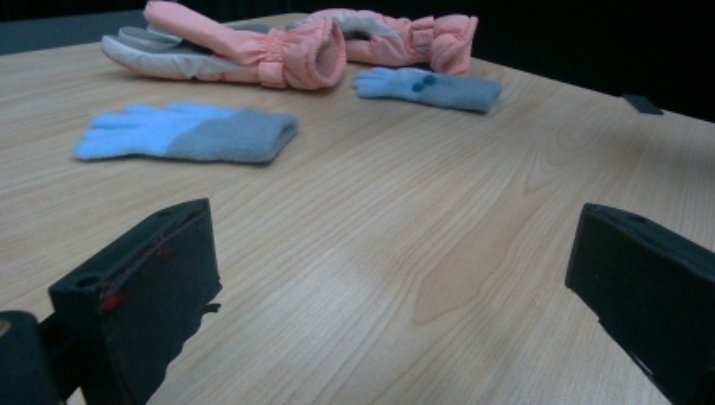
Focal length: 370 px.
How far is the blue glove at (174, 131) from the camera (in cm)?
24.6
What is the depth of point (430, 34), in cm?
37.6
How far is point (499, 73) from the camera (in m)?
0.420
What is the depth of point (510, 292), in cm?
16.5
